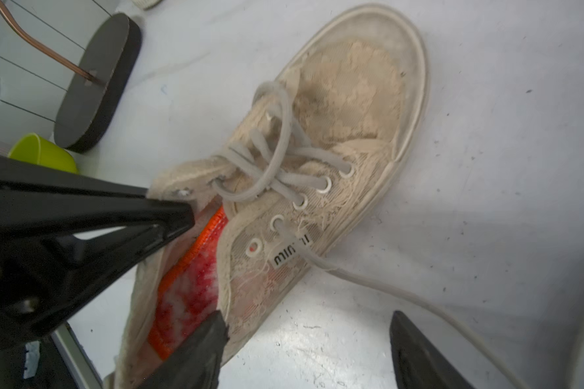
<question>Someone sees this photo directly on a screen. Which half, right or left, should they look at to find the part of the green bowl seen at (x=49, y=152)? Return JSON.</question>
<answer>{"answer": "left"}</answer>
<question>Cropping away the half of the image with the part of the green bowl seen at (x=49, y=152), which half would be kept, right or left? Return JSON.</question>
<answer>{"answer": "right"}</answer>
